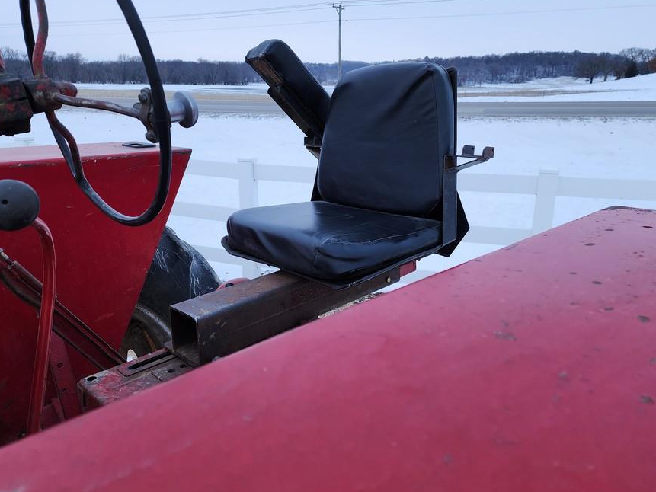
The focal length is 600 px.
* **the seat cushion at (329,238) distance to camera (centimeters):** 122.8
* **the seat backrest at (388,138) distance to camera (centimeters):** 156.7
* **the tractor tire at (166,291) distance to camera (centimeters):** 156.0
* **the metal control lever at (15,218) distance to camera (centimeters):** 76.0
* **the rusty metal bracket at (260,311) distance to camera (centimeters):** 118.1
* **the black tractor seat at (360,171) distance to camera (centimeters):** 160.8
